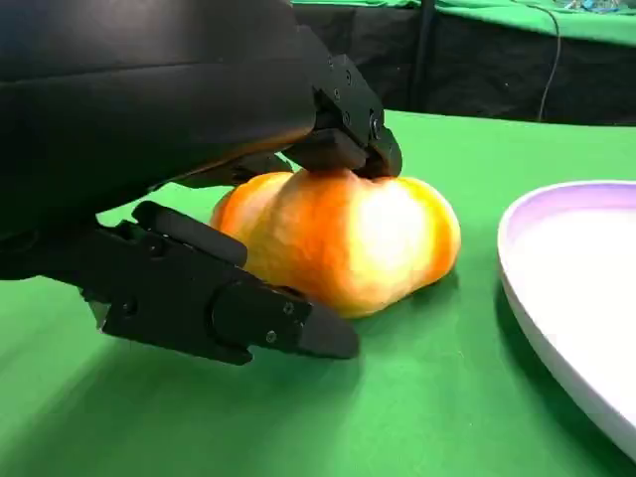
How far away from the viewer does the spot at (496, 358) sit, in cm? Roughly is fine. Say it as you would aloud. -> fourteen centimetres
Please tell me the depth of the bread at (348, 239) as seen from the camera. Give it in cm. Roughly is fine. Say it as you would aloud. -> twelve centimetres
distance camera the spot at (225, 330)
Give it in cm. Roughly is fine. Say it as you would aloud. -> nine centimetres
